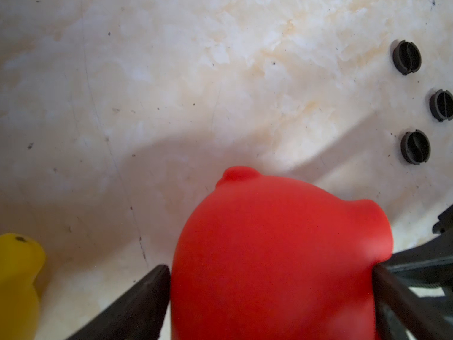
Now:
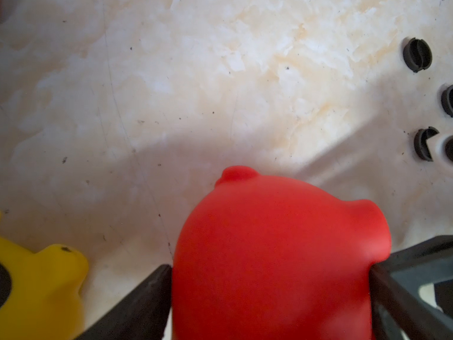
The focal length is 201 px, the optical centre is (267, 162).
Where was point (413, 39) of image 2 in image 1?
[403, 42]
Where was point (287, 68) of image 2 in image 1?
[274, 63]
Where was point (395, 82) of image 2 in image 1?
[383, 83]
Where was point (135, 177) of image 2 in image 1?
[107, 167]
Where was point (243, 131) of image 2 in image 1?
[225, 125]
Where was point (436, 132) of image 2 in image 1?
[423, 136]
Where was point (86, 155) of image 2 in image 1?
[55, 142]
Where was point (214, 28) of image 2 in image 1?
[198, 18]
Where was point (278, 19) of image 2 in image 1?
[266, 13]
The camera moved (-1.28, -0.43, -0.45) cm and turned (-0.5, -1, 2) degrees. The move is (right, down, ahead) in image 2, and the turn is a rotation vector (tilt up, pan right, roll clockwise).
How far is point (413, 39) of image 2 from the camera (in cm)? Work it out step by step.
Same point in image 1: (403, 42)
Lens distortion: small, but non-square pixels can throw off triangulation
Depth by eye: about 22.6 cm
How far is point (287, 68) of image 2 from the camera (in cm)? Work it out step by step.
Same point in image 1: (274, 63)
Lens distortion: small, but non-square pixels can throw off triangulation
Depth by eye: about 18.8 cm
